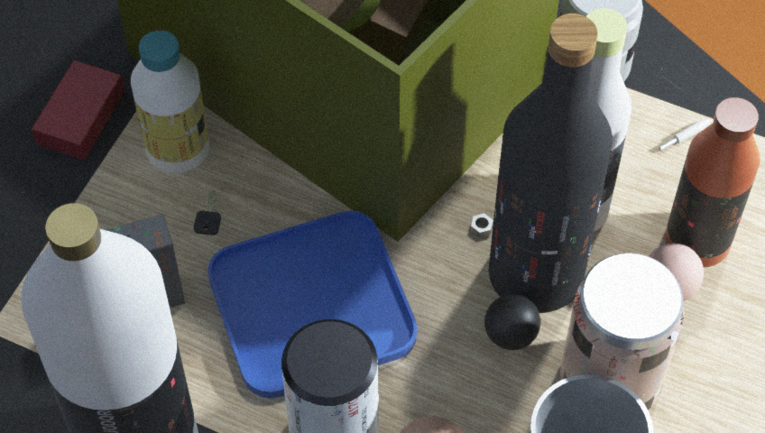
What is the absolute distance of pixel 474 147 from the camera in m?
1.317

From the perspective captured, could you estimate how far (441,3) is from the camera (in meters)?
1.388

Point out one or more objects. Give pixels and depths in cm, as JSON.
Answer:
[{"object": "key", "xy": [207, 218], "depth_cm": 130.5}, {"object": "bottle", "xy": [105, 330], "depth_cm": 97.7}]

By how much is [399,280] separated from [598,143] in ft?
0.766

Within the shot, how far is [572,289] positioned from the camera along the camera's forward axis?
49.16 inches

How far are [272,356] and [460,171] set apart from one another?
0.222 m

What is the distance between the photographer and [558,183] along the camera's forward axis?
43.60 inches

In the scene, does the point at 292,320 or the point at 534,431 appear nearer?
the point at 534,431

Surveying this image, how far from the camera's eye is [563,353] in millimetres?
1244

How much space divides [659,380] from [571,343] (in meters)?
0.070

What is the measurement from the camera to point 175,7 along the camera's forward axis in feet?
4.184

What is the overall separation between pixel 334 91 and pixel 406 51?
8.53 inches

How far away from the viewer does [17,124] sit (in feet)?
4.463

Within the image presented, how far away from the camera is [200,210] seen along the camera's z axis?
130.9cm

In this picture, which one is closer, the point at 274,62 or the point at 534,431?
the point at 534,431

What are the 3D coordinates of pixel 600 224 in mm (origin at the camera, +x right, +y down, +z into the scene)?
(174, 6, 1299)

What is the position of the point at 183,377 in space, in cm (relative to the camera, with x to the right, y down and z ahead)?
(-13.6, 11.0, 110.8)

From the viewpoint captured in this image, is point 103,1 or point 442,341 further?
point 103,1
